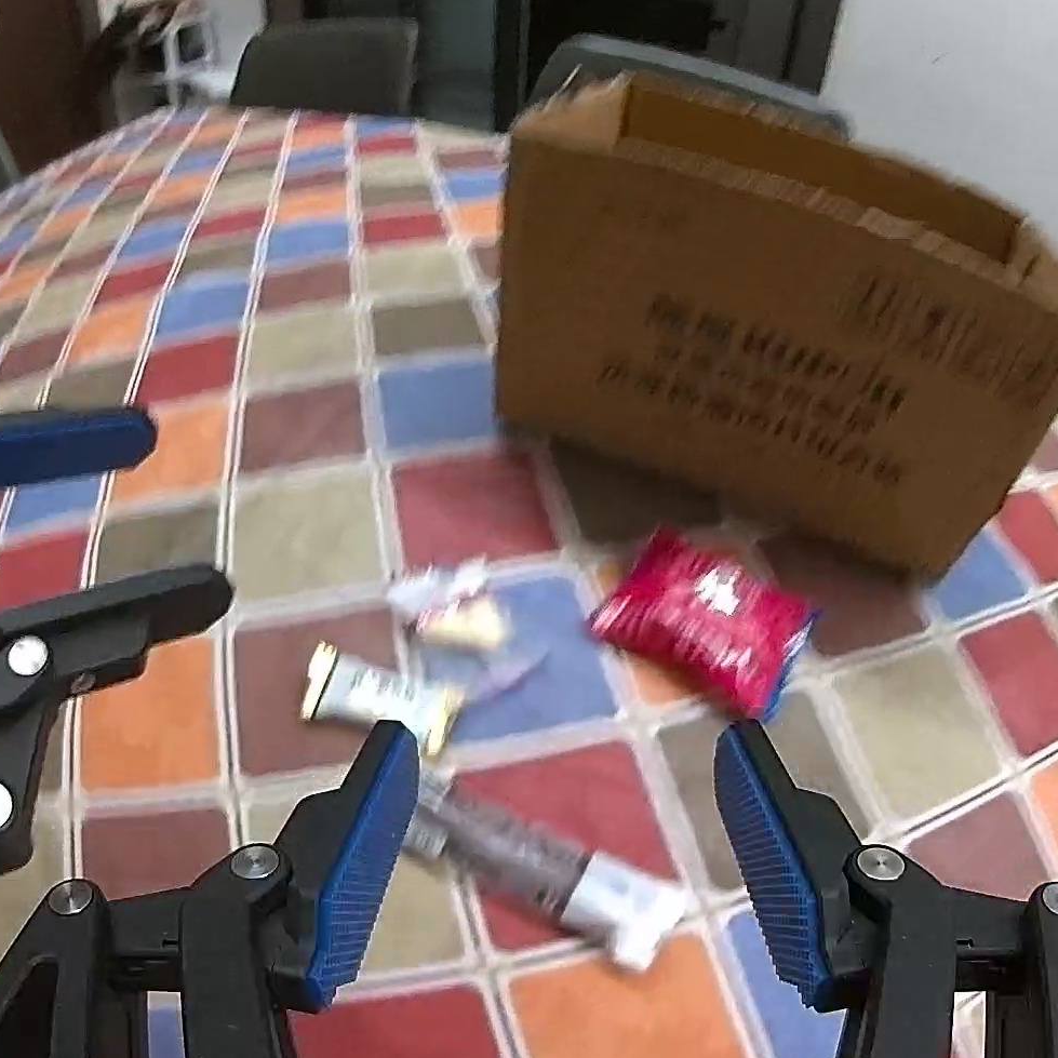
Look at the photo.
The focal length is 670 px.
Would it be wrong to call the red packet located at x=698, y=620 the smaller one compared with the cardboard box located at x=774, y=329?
No.
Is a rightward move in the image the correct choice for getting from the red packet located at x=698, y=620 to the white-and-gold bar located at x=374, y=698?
No.
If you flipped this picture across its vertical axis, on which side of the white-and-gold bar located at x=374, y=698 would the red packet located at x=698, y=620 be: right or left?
Left.
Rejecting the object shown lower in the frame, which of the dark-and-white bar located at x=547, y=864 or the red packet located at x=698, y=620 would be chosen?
The red packet.
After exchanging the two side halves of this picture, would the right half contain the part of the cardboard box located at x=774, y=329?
No.
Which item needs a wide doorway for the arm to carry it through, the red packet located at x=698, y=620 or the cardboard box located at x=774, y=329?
The cardboard box.
